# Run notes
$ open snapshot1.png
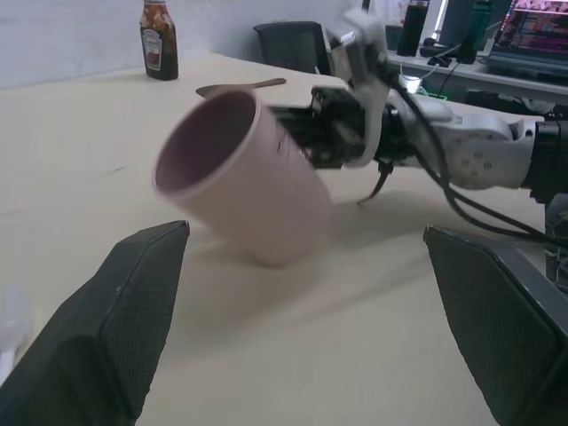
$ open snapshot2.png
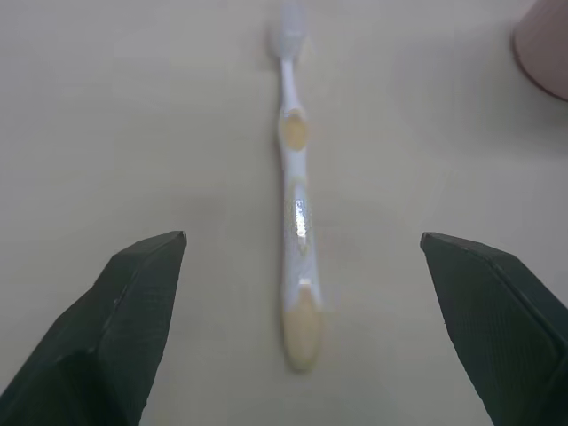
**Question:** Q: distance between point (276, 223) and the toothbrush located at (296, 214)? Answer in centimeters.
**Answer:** 1.0cm

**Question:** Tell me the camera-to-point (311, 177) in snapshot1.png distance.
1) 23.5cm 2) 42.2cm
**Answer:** 1

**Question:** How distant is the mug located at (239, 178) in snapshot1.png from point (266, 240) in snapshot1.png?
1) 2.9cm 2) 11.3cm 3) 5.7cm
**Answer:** 3

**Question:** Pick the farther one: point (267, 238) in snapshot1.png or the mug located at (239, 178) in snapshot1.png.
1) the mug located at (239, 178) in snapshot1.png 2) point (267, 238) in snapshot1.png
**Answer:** 2

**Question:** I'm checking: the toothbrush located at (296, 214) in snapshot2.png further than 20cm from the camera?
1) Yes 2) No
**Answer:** 2

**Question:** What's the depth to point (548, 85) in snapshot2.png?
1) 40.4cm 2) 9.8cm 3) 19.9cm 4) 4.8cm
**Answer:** 3

